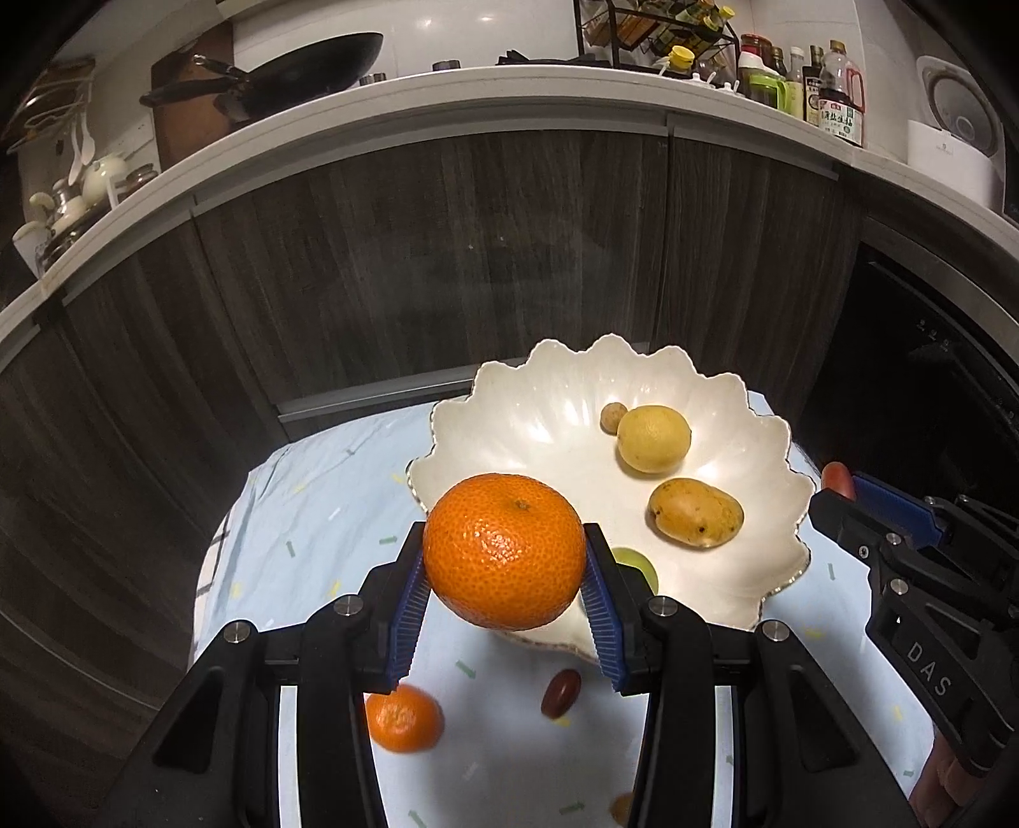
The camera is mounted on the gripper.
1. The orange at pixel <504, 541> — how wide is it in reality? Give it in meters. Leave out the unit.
0.042
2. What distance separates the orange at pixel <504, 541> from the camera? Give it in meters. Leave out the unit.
0.091
